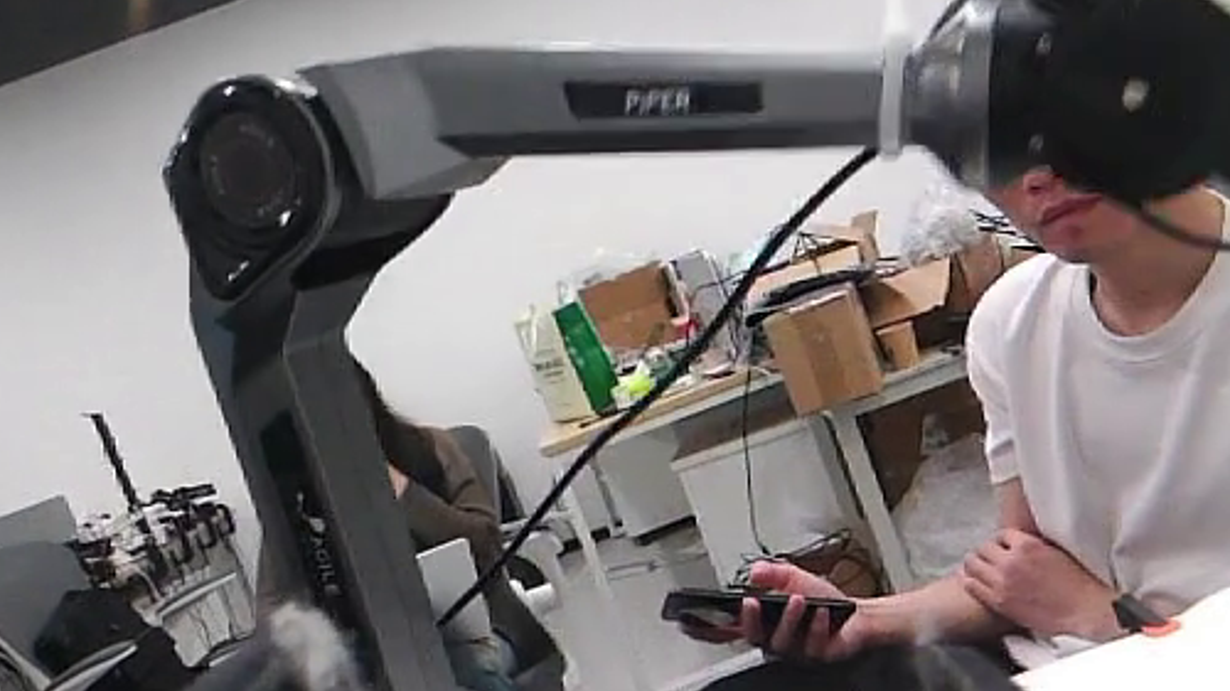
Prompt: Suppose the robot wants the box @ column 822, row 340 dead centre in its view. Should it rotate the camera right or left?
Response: right

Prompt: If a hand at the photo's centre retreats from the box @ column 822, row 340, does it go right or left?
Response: left

